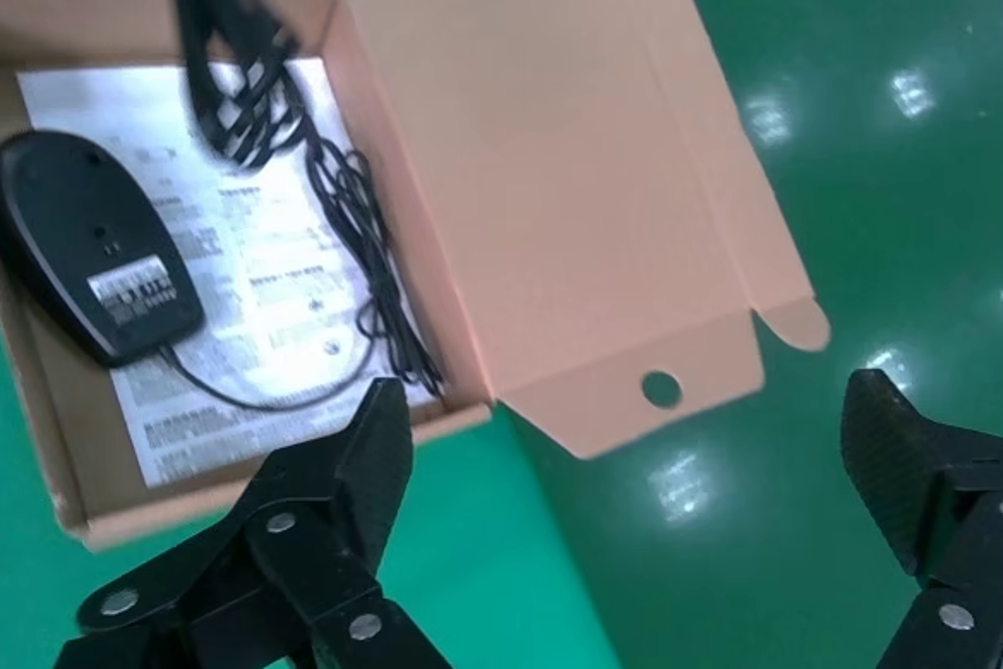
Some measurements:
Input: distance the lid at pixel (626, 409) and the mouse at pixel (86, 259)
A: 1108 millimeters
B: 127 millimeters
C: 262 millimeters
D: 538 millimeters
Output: C: 262 millimeters
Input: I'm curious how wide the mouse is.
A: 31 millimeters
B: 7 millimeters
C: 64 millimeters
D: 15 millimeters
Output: C: 64 millimeters
